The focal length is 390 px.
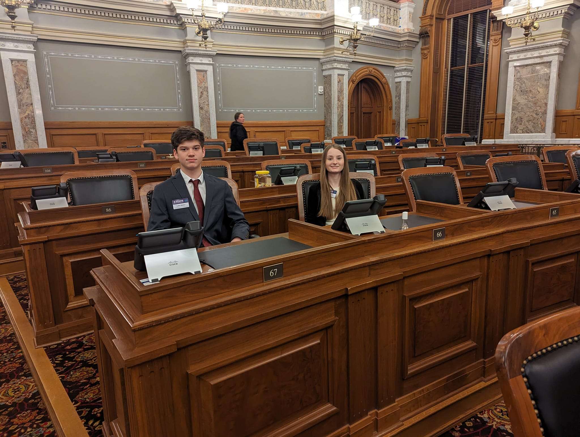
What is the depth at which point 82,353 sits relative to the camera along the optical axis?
7.37 ft

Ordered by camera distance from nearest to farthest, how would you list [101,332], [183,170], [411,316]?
[101,332]
[411,316]
[183,170]

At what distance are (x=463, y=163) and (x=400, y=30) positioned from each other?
7436 millimetres

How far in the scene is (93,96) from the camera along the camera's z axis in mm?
7312

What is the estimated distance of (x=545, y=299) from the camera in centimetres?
195

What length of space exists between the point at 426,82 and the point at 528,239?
32.5 feet

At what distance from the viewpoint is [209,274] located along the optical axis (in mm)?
1116

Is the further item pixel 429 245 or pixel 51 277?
pixel 51 277

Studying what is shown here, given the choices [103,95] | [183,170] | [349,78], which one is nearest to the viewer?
[183,170]

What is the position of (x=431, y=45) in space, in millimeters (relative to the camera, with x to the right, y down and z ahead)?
(3730, -4558, 10414)

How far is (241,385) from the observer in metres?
1.13

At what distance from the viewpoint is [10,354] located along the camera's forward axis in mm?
2279

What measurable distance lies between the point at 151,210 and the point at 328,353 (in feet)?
3.98

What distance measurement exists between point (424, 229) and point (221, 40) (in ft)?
25.8

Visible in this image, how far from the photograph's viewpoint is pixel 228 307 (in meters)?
1.11

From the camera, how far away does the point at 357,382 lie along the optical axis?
138 cm

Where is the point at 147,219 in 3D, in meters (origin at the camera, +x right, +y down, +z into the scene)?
(-0.78, 0.01, 2.18)

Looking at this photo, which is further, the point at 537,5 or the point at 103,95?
the point at 103,95

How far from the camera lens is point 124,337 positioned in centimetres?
101

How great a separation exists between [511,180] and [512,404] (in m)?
1.76

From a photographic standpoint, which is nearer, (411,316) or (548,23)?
(411,316)

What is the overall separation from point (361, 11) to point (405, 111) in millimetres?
2851

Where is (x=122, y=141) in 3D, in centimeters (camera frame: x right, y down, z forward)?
(-324, -149, 764)
